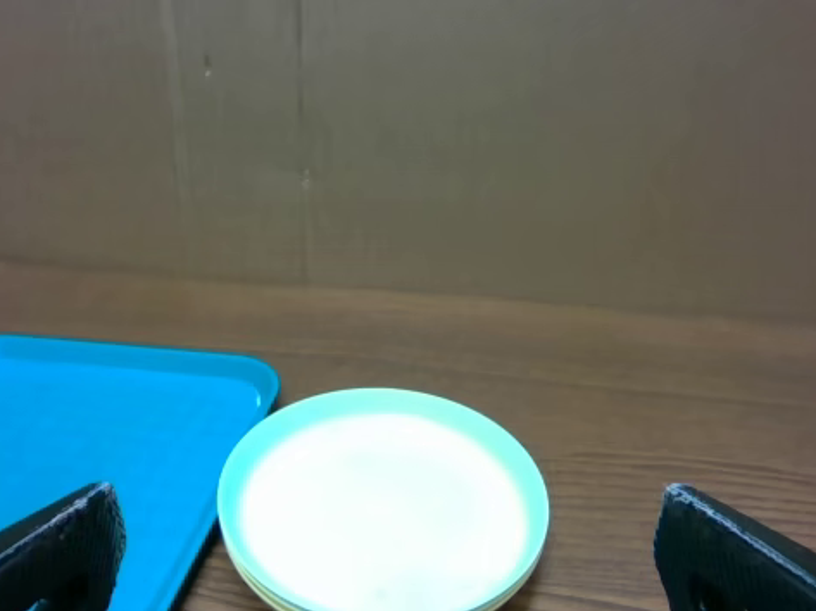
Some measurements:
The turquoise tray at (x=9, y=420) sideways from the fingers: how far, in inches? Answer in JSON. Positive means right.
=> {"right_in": -10.8}
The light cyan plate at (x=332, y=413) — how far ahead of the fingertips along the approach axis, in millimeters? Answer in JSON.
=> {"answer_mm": 253}
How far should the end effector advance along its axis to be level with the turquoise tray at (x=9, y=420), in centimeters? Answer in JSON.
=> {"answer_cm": 25.8}
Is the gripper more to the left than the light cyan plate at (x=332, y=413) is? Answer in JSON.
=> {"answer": false}
